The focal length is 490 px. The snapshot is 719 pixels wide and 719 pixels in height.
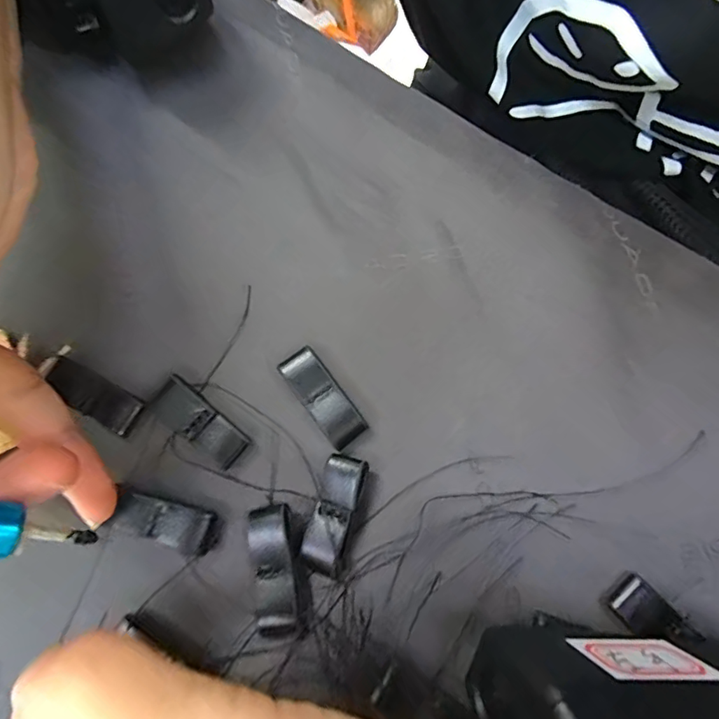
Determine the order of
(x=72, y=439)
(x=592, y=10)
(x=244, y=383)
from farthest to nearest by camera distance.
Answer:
(x=592, y=10)
(x=244, y=383)
(x=72, y=439)

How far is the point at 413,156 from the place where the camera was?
144 mm

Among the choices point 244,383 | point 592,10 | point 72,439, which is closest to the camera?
point 72,439

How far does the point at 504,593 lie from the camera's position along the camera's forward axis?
120mm

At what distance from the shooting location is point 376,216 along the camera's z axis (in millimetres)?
143

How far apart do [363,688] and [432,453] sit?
0.187ft

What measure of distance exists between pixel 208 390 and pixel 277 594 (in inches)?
2.21

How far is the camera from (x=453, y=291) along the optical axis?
0.138 m

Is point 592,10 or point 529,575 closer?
point 529,575

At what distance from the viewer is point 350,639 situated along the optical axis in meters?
0.116

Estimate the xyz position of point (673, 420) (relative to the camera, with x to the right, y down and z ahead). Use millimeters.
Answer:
(83, 16, 129)

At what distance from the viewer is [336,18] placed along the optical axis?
0.779 metres

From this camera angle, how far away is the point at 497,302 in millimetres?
135

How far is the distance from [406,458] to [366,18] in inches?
32.67

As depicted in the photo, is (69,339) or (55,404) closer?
(55,404)

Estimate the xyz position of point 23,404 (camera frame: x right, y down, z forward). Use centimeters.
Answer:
(-7.7, 1.0, 11.1)

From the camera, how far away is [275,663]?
0.115 meters

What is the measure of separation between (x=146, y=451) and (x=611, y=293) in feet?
0.439

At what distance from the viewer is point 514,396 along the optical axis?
12.8 centimetres

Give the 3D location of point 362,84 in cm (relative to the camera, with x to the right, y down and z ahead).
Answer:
(0.1, -8.7, 15.3)

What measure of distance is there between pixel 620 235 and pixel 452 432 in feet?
0.248

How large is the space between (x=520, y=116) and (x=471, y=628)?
0.247m
